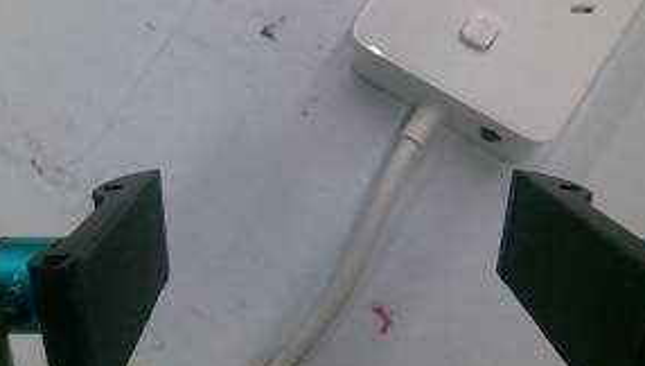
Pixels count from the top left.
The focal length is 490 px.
Please estimate how far the spot at pixel 605,364 lies from the spot at pixel 456,227. Give it in cm. No need to be exact.
=> 12
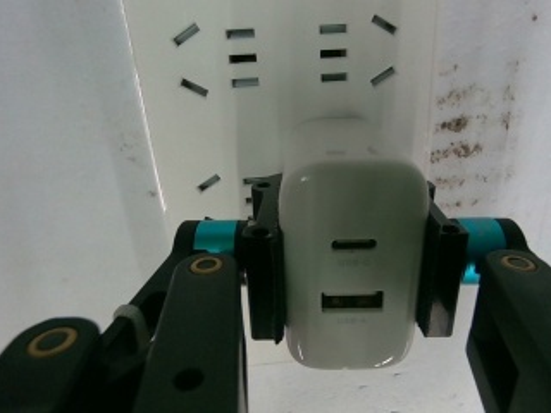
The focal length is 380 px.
Please estimate how far the white rounded plastic charger @ 350,265 lies from the spot at pixel 266,136. Give it in cm. No need to be exact.
=> 5
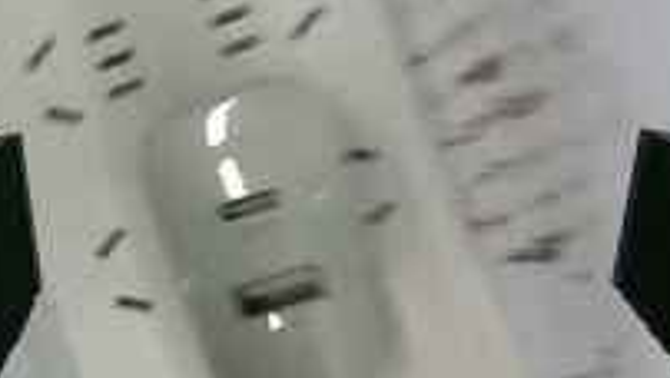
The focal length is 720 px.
Please estimate how far the power strip @ 150,24 lies from the spot at pixel 343,167. Give it in cm. No need to be exact.
=> 5
